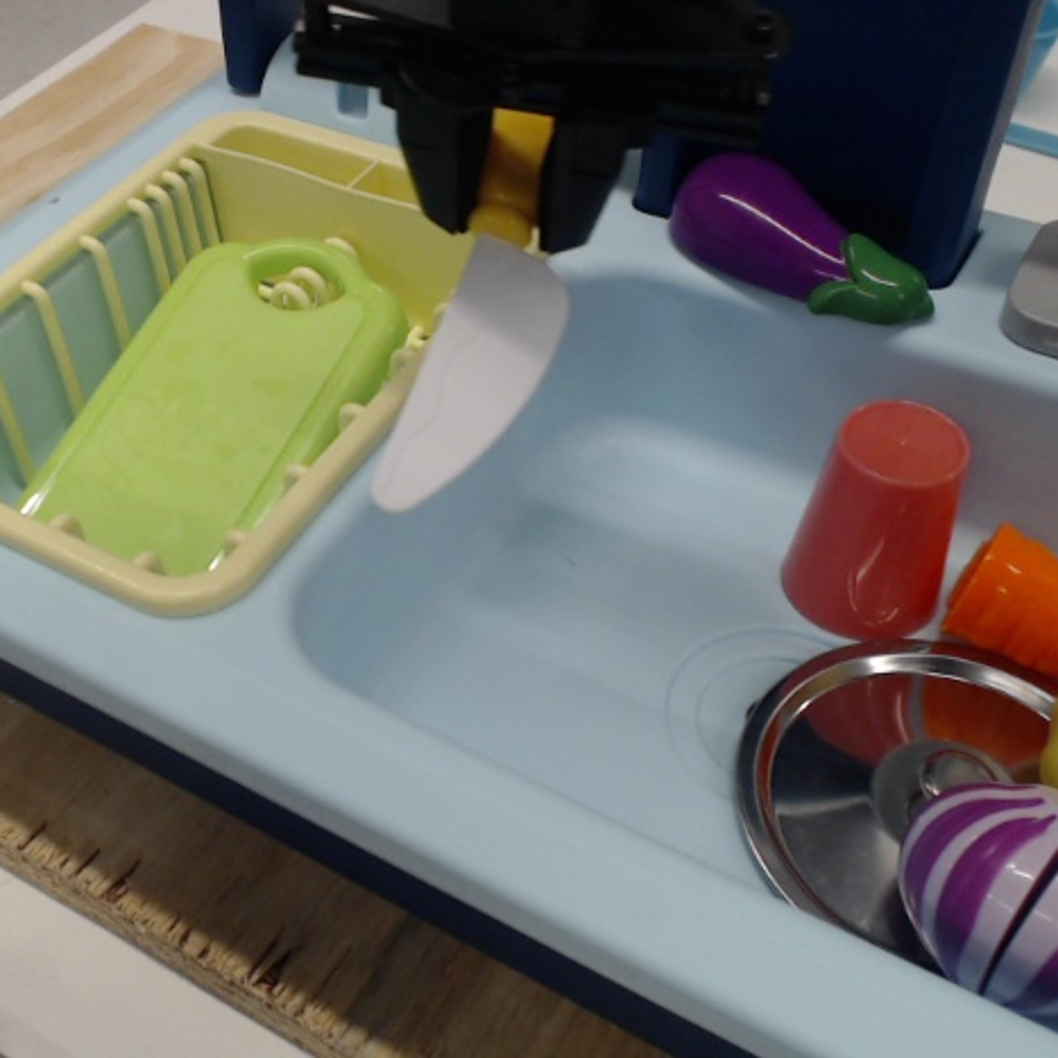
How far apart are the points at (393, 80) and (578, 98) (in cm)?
3.9
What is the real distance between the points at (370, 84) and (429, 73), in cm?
2.0
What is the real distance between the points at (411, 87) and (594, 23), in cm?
4.2
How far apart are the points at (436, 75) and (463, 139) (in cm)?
2.7
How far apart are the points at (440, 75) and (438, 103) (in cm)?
0.7
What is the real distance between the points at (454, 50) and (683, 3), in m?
0.049
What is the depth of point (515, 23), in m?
0.264
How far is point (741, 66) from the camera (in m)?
0.267
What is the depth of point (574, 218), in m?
0.312
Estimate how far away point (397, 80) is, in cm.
28.5
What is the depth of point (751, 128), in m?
0.284
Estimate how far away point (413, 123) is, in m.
0.293
